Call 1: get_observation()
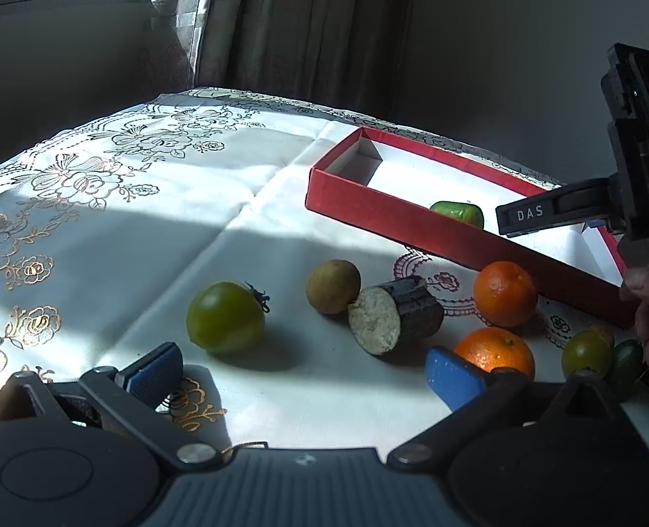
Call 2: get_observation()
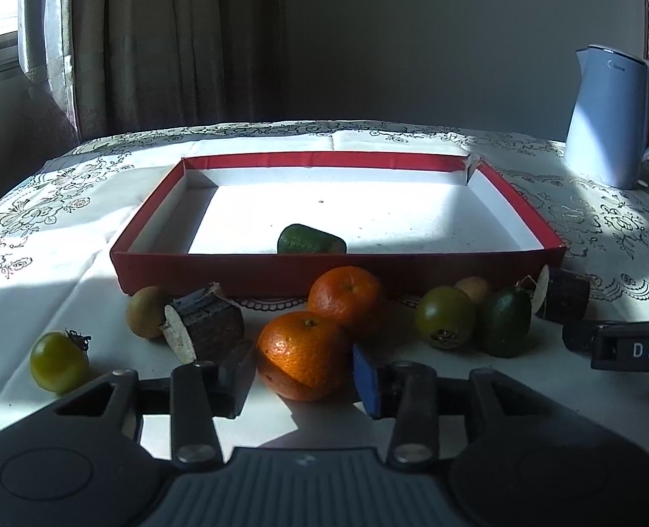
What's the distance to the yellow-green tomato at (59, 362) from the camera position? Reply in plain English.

The range from the camera to the yellow-green tomato at (59, 362) is 0.14 m.

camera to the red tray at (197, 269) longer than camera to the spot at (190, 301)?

yes

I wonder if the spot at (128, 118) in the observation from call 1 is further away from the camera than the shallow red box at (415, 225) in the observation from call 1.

yes

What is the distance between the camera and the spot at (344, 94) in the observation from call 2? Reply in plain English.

The camera sees the spot at (344, 94) in the observation from call 2 at a depth of 1.23 m.

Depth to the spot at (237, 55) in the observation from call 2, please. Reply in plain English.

The distance from the camera to the spot at (237, 55) in the observation from call 2 is 1.03 m.

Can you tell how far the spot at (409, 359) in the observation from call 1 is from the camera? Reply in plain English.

The depth of the spot at (409, 359) in the observation from call 1 is 0.18 m.

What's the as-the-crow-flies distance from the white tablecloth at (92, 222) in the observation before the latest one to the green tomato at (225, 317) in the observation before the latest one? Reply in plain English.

From the white tablecloth at (92, 222) in the observation before the latest one to the green tomato at (225, 317) in the observation before the latest one it is 0.15 m.

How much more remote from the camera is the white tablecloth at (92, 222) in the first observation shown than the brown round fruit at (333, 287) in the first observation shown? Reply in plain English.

From the viewpoint, the white tablecloth at (92, 222) in the first observation shown is farther than the brown round fruit at (333, 287) in the first observation shown by approximately 0.03 m.

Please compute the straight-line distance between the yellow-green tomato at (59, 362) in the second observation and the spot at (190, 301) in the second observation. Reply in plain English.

distance from the yellow-green tomato at (59, 362) in the second observation to the spot at (190, 301) in the second observation is roughly 0.08 m

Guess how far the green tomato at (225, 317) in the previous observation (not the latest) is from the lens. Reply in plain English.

The depth of the green tomato at (225, 317) in the previous observation (not the latest) is 0.15 m.

